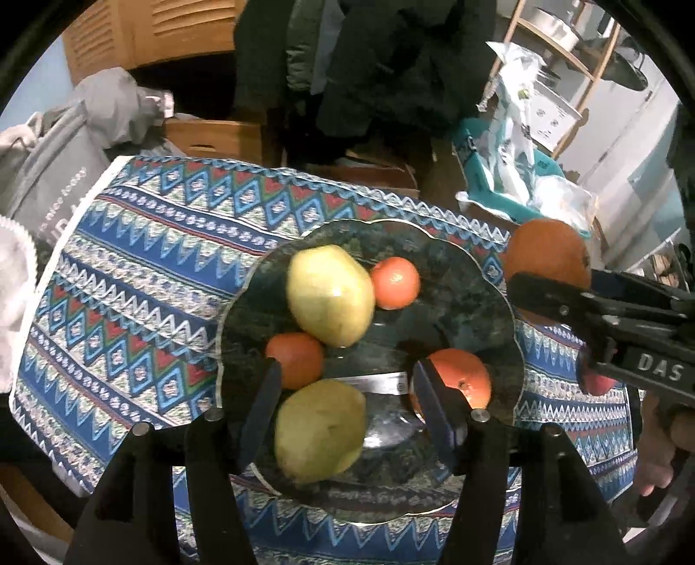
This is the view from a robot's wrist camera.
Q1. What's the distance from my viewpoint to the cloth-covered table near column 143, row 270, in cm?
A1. 21.9 cm

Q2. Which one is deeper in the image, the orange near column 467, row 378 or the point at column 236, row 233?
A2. The point at column 236, row 233

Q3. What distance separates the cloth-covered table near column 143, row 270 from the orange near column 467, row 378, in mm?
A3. 316 mm

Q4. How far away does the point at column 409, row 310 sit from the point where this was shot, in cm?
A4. 24.6 cm

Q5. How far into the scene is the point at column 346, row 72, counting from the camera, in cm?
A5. 30.5 cm

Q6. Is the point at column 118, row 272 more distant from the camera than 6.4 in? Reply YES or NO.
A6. YES

